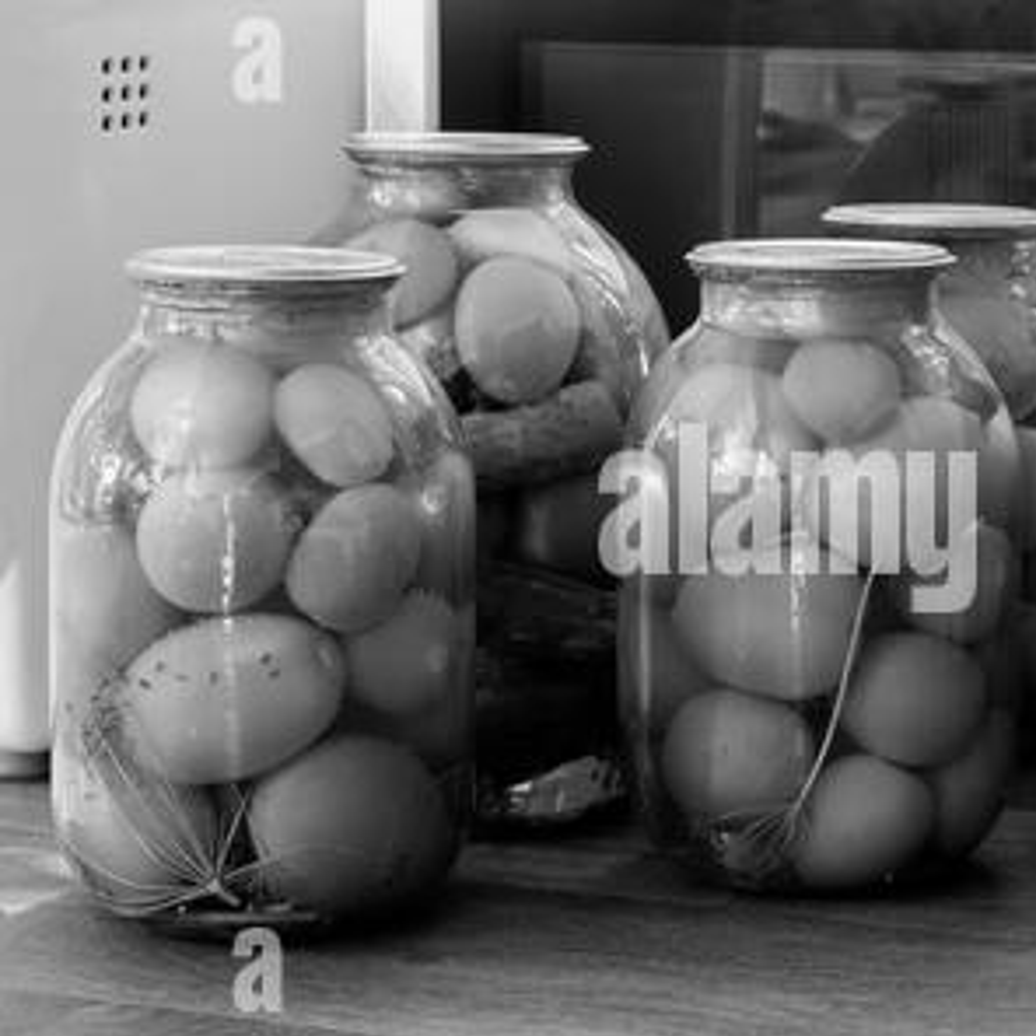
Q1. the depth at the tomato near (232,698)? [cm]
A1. about 151.9 cm

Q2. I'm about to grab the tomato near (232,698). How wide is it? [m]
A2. about 0.051 m

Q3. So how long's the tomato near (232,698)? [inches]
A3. about 2.9 in

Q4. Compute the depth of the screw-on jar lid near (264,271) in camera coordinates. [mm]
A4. about 1524 mm

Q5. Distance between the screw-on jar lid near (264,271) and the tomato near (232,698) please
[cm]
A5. about 14.0 cm

